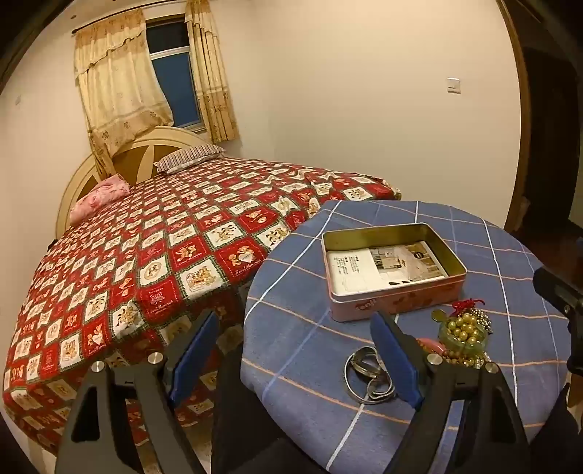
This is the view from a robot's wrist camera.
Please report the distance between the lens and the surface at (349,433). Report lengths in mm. 147 mm
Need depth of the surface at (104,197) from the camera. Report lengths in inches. 47.4 in
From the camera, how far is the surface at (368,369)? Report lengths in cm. 20.7 cm
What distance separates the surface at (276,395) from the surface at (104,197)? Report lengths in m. 1.824 m
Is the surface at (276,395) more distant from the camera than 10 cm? yes
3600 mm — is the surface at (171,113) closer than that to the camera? yes
